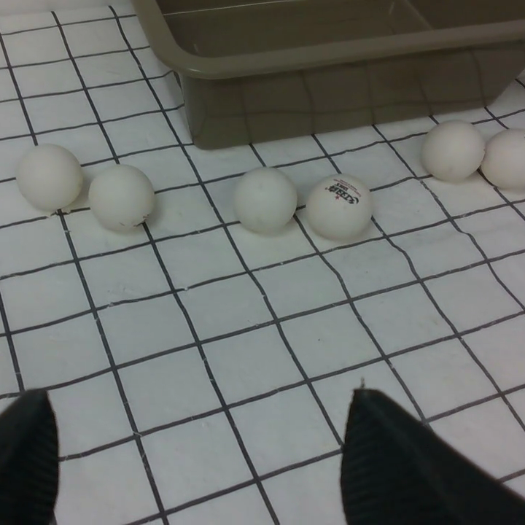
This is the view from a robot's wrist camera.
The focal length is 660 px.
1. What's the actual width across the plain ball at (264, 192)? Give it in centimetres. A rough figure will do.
4 cm
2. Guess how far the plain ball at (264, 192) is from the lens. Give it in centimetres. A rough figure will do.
40 cm
